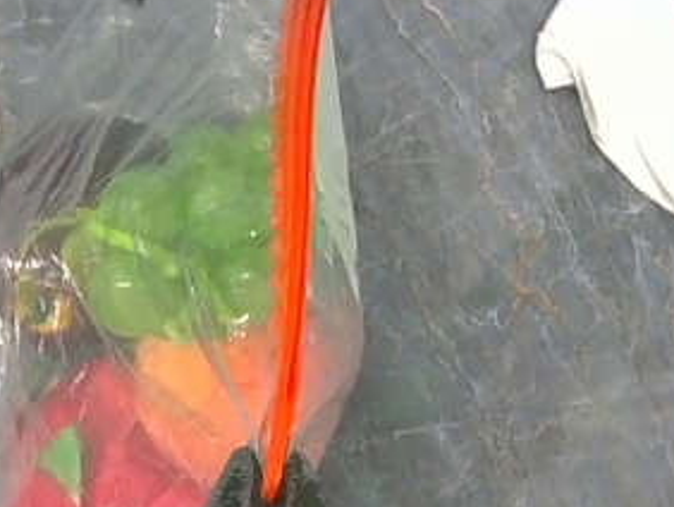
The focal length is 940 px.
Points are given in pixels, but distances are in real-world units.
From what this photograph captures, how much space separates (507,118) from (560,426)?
0.154 m

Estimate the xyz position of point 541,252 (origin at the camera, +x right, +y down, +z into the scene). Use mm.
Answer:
(98, 0, 459)

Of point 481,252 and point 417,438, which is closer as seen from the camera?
point 417,438

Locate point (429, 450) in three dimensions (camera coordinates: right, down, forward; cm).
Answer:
(4.0, 8.7, 41.0)

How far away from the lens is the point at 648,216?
0.484 m

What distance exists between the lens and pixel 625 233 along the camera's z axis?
477mm

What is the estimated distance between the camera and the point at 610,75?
477 mm

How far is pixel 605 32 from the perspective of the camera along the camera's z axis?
1.576ft

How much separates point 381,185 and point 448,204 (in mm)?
34

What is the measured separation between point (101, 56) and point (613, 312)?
0.269 meters

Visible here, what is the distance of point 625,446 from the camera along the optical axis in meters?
0.439

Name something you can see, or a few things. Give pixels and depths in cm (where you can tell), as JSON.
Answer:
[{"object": "zipper", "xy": [299, 130]}, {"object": "table", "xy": [527, 393], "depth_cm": 43.3}]

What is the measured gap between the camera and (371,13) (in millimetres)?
473

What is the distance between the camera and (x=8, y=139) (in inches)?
15.67

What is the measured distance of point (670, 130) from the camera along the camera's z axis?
0.468 meters

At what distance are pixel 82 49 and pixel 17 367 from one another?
148 millimetres
